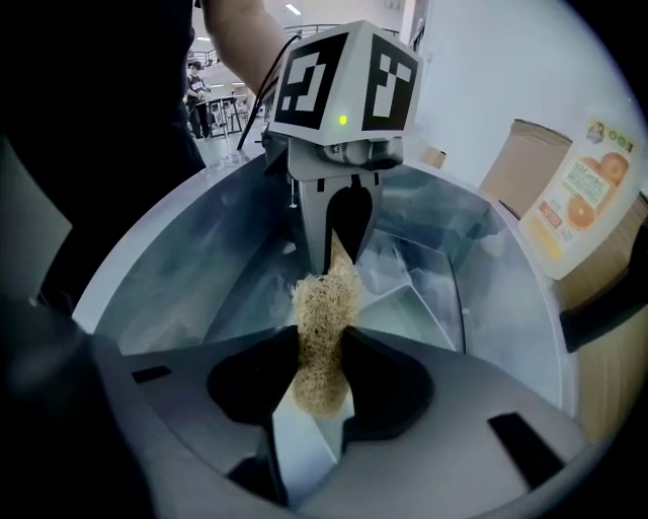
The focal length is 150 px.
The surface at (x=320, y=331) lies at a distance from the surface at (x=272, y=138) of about 14.0 centimetres.
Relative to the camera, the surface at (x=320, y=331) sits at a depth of 9.1 centimetres.
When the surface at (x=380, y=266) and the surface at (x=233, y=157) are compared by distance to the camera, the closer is the surface at (x=233, y=157).
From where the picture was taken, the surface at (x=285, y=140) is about 8.2 centimetres away.
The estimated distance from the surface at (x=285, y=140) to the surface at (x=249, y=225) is 12.7 centimetres.
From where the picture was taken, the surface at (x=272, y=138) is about 9.4 centimetres away.
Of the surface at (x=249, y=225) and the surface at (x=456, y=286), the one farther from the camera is the surface at (x=456, y=286).
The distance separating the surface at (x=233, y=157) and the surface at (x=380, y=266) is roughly 25.0 centimetres.
